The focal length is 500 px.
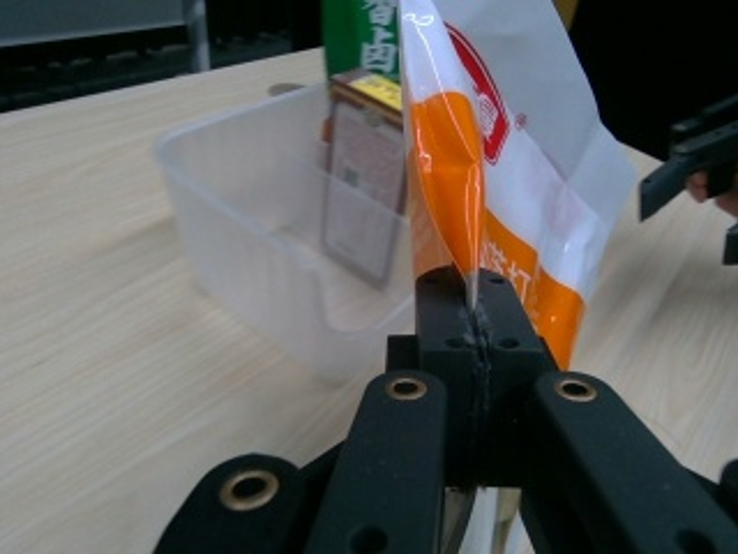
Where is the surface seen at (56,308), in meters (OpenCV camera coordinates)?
(-0.173, 0.017, 0.296)

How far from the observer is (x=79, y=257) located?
326 millimetres

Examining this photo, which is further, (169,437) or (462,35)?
(169,437)

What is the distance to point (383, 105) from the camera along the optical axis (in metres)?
0.259

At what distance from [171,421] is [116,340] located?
6.2 centimetres

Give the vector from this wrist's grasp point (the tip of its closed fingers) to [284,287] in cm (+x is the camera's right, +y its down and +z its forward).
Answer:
(-5.8, -0.3, 12.5)

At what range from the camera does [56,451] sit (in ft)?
0.781

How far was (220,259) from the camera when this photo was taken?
268 millimetres

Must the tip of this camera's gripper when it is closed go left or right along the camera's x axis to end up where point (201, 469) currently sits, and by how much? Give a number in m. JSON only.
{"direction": "left", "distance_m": 0.097}

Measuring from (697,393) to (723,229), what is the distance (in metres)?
0.239

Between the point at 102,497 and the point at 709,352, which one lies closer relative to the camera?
the point at 102,497

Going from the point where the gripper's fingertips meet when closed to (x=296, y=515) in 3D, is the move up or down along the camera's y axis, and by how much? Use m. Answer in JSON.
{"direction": "down", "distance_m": 0.018}

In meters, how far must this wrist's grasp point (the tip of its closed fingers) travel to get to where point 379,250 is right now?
0.203

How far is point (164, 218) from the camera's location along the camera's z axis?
14.30 inches

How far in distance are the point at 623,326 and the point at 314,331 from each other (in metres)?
0.232

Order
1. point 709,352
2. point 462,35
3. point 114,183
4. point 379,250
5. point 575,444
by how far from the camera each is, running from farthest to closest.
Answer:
1. point 114,183
2. point 709,352
3. point 379,250
4. point 462,35
5. point 575,444

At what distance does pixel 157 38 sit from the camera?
6.776ft

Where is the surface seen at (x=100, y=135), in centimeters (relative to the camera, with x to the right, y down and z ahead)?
(-21.8, -11.6, 42.8)

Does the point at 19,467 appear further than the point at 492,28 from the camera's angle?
Yes

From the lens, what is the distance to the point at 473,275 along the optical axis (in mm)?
97

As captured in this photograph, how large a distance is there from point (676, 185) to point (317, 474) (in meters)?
0.302

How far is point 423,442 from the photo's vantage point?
0.059 m

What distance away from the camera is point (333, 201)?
1.049 feet

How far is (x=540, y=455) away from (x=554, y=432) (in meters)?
0.012

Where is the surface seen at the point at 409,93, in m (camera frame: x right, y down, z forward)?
(0.009, -0.040, 0.108)

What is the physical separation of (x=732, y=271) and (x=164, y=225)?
1.520ft

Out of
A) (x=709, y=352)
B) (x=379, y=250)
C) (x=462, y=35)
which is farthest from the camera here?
(x=709, y=352)
